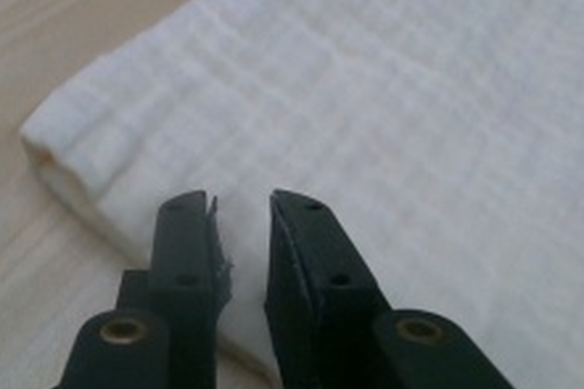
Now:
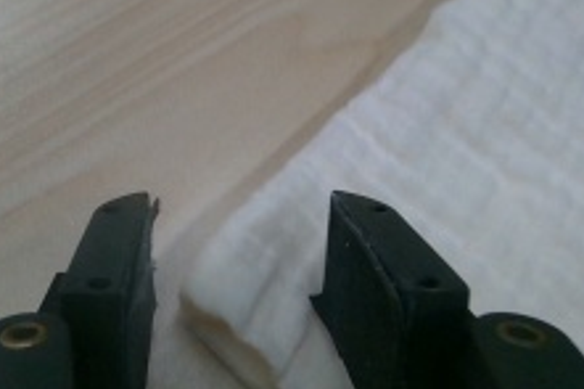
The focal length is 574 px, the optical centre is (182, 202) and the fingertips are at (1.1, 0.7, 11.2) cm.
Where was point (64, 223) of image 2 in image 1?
out of view
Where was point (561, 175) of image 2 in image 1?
[391, 51]
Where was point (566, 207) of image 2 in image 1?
[392, 76]
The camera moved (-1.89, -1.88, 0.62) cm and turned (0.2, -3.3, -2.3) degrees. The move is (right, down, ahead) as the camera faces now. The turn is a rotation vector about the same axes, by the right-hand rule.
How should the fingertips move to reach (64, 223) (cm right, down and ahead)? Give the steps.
Match in image 1: out of view, so can't triangulate
Estimated depth: about 12.5 cm
Right of the camera = (x - centre x) * depth / focal length = (64 - 182) * 12.5 / 574 = -2.6 cm
Down from the camera = (y - centre y) * depth / focal length = (223 - 202) * 12.5 / 574 = 0.5 cm
From the fingertips = (right, down, depth) - fingertips = (-2.6, 0.5, 12.5) - (1.1, 0.7, 11.2) = (-3.7, -0.2, 1.3) cm
Would the fingertips close on that exact spot? maybe
